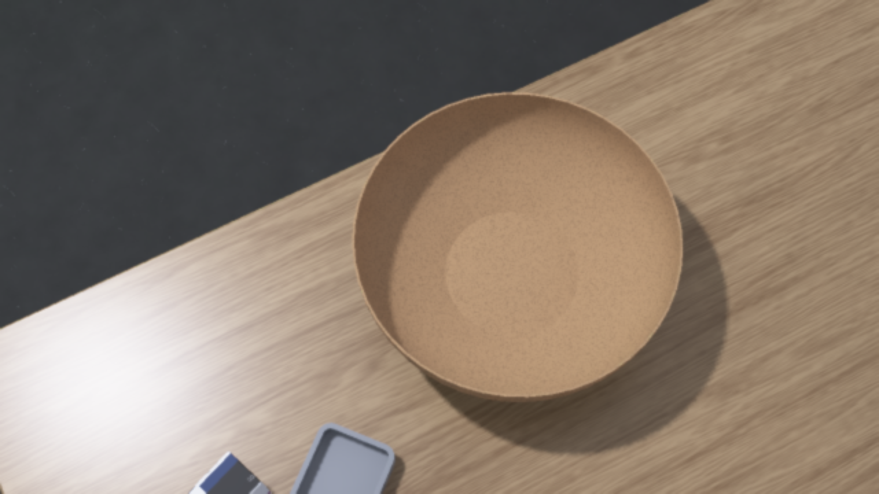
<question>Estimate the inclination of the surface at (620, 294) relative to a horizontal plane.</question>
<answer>32°</answer>
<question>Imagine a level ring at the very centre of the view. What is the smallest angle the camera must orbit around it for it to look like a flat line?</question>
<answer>68°</answer>
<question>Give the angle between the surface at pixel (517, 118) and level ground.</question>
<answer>66°</answer>
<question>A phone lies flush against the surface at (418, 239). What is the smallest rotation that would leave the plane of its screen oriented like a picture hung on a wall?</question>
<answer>61°</answer>
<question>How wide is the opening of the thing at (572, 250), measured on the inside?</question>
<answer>9 inches</answer>
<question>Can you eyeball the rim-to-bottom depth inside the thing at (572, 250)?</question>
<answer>3 inches</answer>
